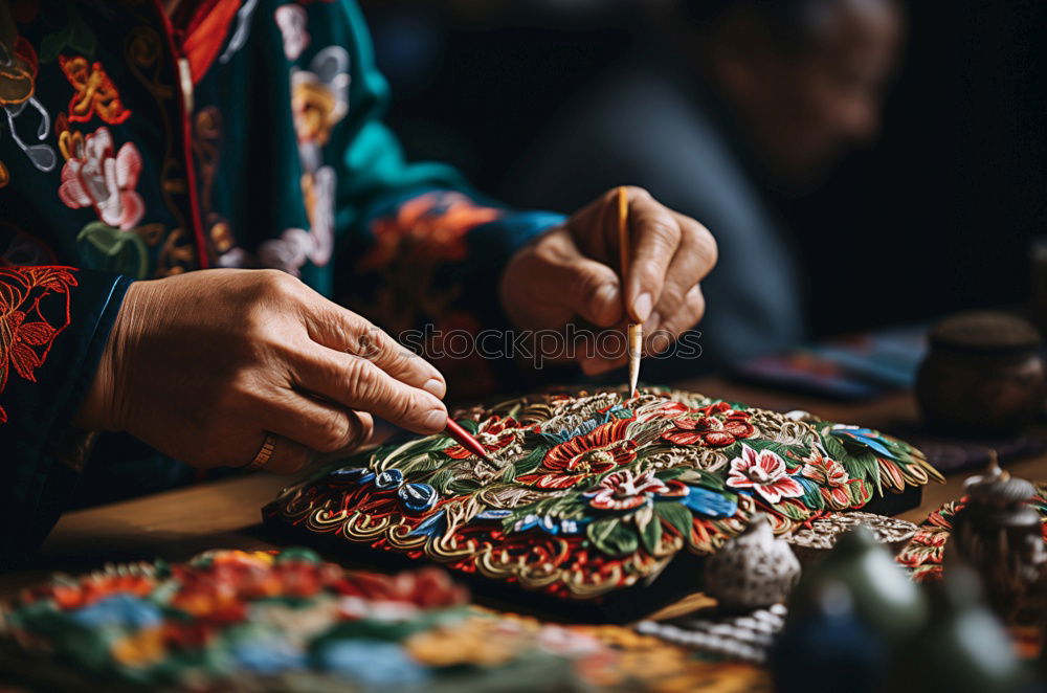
Input: What is the maximum extent of the patterned textile in foreground @ (598,488)? Reply in plain English.
Output: Roughly 303 millimetres.
Input: Does the small round ornament @ (752,568) measure less than 20 millimetres from side to side? Answer yes or no.
Output: No.
Input: What's the camera's distance to the patterned textile in foreground @ (598,488)? Reply in plain English.
Output: Estimated at 718 millimetres.
Input: How far off is the craft tool @ (624,269) from whoever took this picture? Reply in plain English.
Output: That's 877 millimetres.
